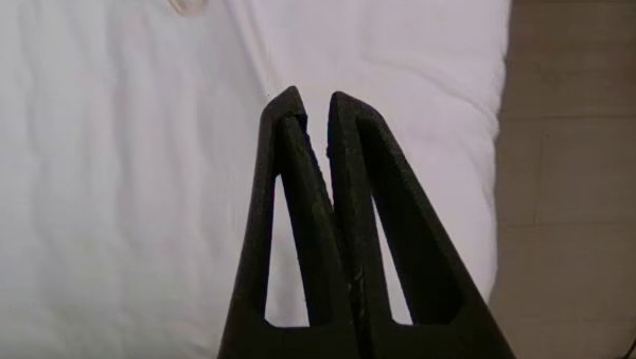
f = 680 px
The surface at (x=215, y=248) is how far from the camera? No need to be exact.
55 cm.
For the surface at (x=424, y=45) and the surface at (x=559, y=256), whose distance to the camera is larger?
The surface at (x=559, y=256).
The surface at (x=234, y=201) — depth? No need to be exact.
54 cm.
Measure how far the surface at (x=234, y=201) and the surface at (x=559, y=256) are from each other. No need to be exact.
92 cm.
How far does the camera sit from the surface at (x=214, y=110)? No need to be exact.
51 cm.
What depth does the camera see the surface at (x=426, y=51) at? No need to be exact.
53 cm.
What's the camera's distance to the surface at (x=431, y=44)? No need to be exact.
53 cm.
